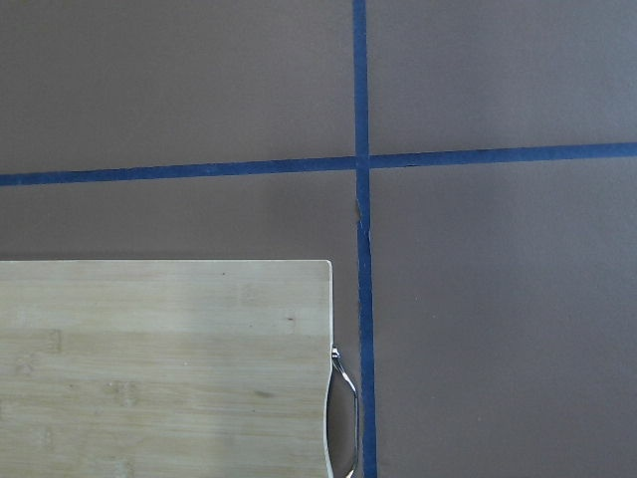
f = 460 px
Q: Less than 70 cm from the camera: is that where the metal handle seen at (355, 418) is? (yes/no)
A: yes
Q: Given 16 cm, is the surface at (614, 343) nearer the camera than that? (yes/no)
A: no
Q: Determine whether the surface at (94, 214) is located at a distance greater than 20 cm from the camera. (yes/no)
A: yes
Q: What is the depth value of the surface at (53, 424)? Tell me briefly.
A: Along the camera's viewing axis, the surface at (53, 424) is 36.0 cm out.
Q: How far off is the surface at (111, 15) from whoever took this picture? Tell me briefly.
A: In camera coordinates, the surface at (111, 15) has a depth of 39.1 cm.
